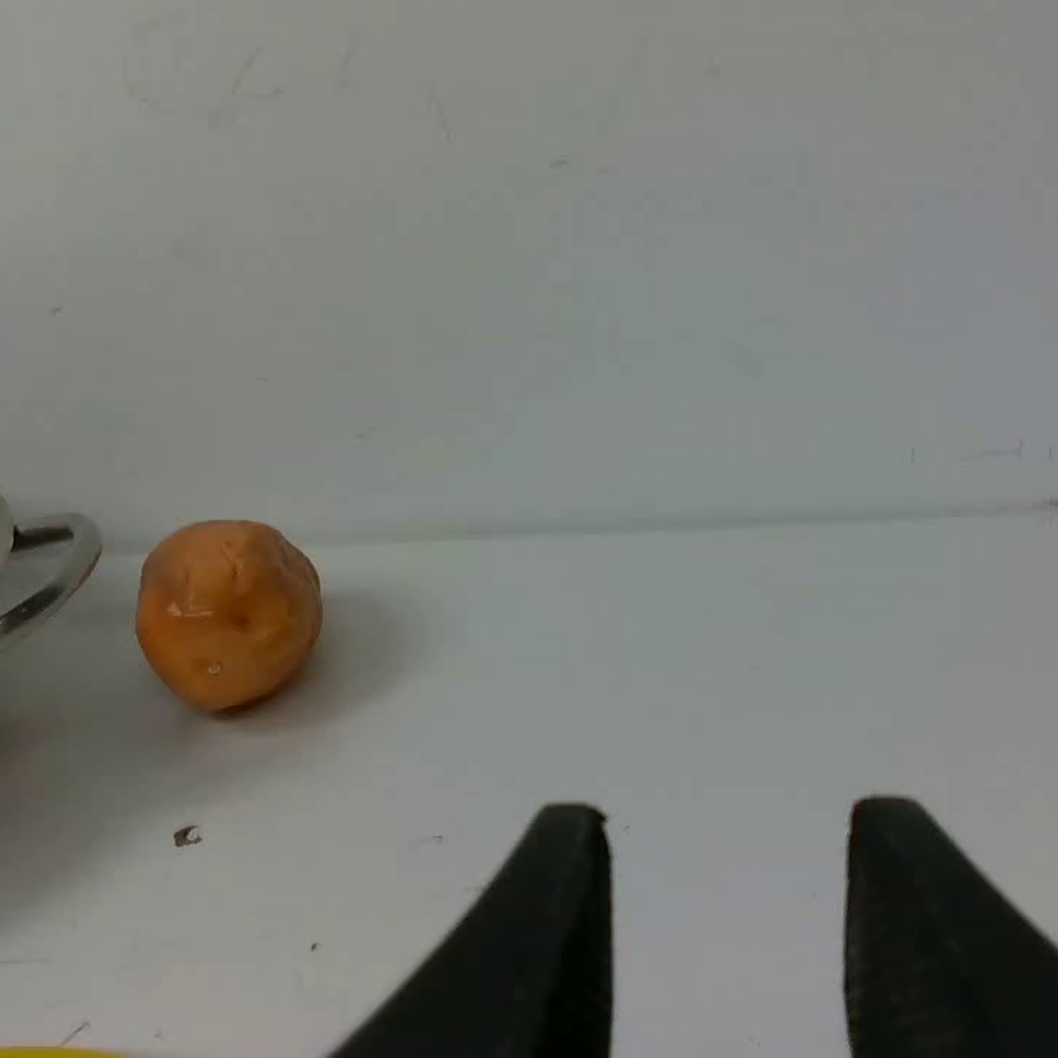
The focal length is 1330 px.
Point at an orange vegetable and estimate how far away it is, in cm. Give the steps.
Position in the image: (227, 622)
Edge pixels: (229, 520), (229, 709)
Size in the image = 709 - 520 = 189 px
Physical size ≈ 6.6 cm
Distance = focal length * physical size / size in the image = 1330 * 6.6 / 189 = 46.4 cm
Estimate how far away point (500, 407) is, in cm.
57.7
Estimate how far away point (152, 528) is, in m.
0.604
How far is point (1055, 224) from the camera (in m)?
0.538
